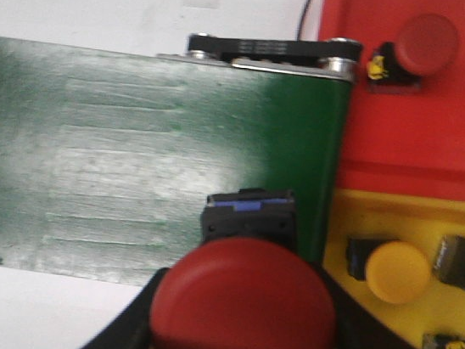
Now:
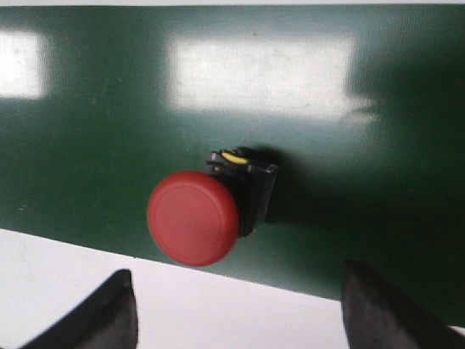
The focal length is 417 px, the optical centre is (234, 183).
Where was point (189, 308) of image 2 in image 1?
out of view
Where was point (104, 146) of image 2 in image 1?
out of view
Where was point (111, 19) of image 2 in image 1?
out of view
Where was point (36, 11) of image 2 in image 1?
out of view
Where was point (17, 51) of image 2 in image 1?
out of view
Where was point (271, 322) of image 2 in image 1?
out of view
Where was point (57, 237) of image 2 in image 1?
out of view
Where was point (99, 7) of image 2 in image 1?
out of view
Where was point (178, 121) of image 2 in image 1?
out of view
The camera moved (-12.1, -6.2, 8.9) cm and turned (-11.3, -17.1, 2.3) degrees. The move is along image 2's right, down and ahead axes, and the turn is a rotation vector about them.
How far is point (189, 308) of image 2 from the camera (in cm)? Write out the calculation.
Match in image 1: out of view, so can't triangulate
Estimated depth ≈ 33.9 cm
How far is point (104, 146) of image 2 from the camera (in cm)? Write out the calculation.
Match in image 1: out of view, so can't triangulate
Estimated depth ≈ 25.5 cm
